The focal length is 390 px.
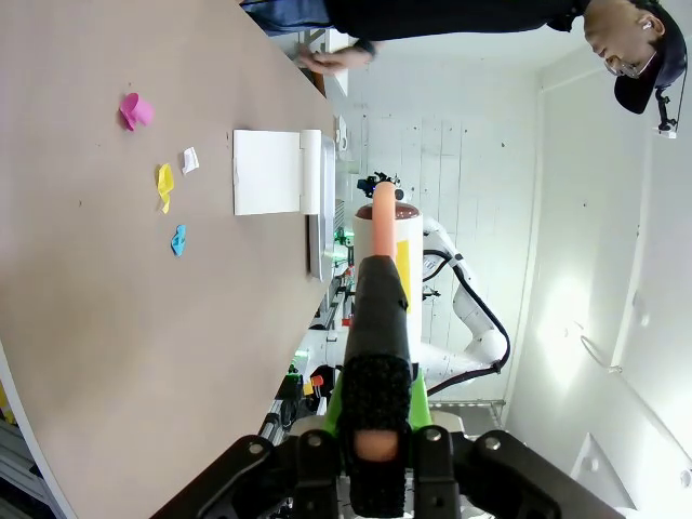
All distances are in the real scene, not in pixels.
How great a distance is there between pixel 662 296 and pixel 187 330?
94.24 inches

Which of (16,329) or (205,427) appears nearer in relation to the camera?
(16,329)

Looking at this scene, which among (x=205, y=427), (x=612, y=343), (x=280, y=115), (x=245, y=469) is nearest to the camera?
(x=245, y=469)

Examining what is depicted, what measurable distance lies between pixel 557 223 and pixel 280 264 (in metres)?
3.294

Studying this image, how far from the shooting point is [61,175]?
17.4 cm

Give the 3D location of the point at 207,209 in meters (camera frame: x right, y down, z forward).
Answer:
(-0.151, -0.074, 0.378)

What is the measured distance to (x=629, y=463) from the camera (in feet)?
6.013

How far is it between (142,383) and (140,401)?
0.015 meters

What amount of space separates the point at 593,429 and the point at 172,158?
3094mm

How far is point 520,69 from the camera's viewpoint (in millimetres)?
3324

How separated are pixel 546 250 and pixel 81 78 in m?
3.912

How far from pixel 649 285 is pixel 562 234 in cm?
133.6

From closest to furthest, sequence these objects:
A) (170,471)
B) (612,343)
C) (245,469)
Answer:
(245,469) → (170,471) → (612,343)

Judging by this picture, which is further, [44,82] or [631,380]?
[631,380]

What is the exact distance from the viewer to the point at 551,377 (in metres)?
3.227

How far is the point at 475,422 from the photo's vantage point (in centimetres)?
428.3

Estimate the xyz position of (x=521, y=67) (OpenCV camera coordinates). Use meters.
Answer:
(1.674, -2.129, 3.258)

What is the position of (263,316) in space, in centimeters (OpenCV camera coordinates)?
(-14.0, 5.4, 59.0)

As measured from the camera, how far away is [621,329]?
217.2 centimetres

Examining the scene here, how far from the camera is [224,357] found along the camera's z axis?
1.436 feet

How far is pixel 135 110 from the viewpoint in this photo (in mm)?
222

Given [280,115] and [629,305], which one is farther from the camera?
[629,305]

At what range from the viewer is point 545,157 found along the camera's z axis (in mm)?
3447
